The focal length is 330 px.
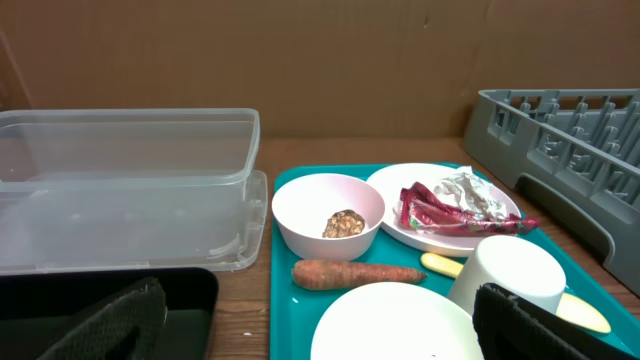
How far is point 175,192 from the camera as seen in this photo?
272 mm

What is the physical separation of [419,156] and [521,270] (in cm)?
35.5

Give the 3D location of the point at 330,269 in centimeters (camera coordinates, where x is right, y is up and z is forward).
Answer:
(0.8, -7.9, 28.9)

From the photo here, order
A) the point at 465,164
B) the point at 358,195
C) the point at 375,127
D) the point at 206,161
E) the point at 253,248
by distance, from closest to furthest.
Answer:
the point at 253,248
the point at 358,195
the point at 206,161
the point at 465,164
the point at 375,127

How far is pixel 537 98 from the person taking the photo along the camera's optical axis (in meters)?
0.587

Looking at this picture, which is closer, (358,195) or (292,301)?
(292,301)

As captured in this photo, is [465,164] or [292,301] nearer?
[292,301]

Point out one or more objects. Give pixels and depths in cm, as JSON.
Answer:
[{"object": "stick", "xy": [356, 272], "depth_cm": 29.2}, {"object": "cup", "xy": [505, 272], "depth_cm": 21.4}, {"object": "cardboard wall", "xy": [299, 60], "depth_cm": 54.8}]

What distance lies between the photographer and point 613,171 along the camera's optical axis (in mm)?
336

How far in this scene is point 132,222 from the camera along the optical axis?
0.288m

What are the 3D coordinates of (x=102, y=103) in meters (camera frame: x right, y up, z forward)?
(-0.390, 0.137, 0.574)

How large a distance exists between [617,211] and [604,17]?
16.26 inches

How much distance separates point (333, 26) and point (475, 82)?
0.276 metres

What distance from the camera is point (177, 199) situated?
0.277m

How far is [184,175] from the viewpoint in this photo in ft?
1.495

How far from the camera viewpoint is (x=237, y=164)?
463 millimetres

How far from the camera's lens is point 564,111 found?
1.984ft

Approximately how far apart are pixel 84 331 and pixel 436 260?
1.014 ft
